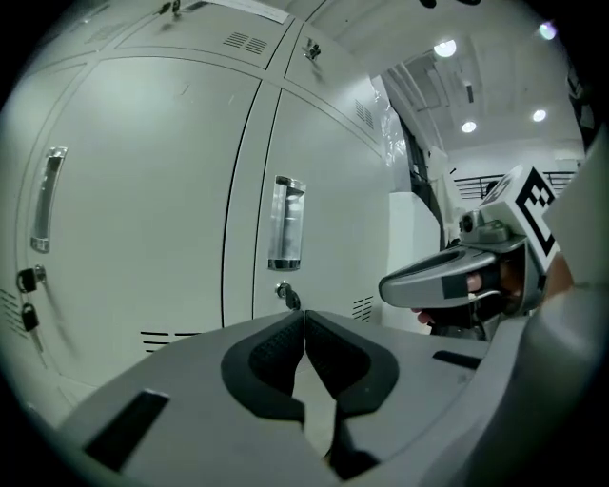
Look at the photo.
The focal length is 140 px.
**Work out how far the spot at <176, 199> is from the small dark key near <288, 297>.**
14.8 centimetres

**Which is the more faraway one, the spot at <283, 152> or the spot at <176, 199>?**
The spot at <283, 152>

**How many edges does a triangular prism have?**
Nine edges

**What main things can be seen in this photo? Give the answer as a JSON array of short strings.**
["lockers", "locker handles", "keys", "gripper jaws", "second gripper", "black-and-white square marker", "ceiling lights"]

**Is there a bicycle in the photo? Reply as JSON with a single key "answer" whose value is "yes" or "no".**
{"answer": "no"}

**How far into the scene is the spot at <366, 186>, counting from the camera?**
25.5 centimetres

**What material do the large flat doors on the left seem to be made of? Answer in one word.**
Metal

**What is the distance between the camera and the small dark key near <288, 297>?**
15.3 centimetres

